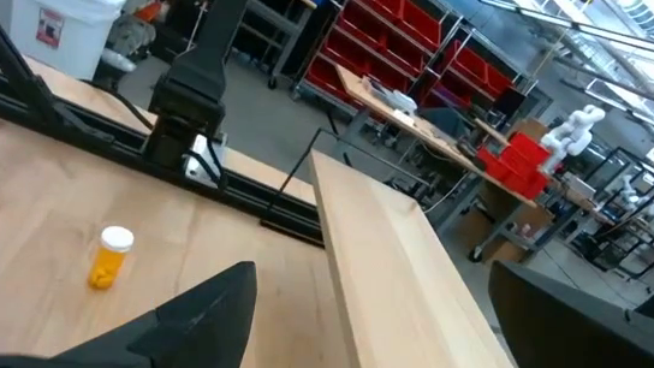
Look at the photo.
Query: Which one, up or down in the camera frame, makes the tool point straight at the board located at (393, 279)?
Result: down
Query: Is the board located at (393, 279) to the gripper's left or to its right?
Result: right
